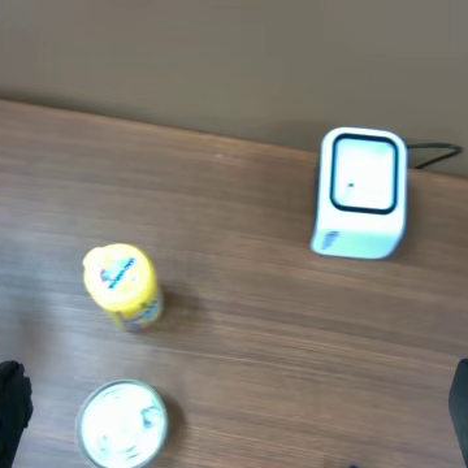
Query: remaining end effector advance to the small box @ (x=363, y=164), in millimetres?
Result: About 357 mm
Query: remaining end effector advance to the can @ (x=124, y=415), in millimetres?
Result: About 186 mm
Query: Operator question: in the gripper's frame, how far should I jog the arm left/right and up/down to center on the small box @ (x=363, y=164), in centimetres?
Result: Right: 12.7 cm / down: 5.5 cm
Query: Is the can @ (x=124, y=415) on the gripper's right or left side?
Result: Left
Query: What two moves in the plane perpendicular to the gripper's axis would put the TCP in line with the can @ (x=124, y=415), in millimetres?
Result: Left: 101 mm / down: 228 mm
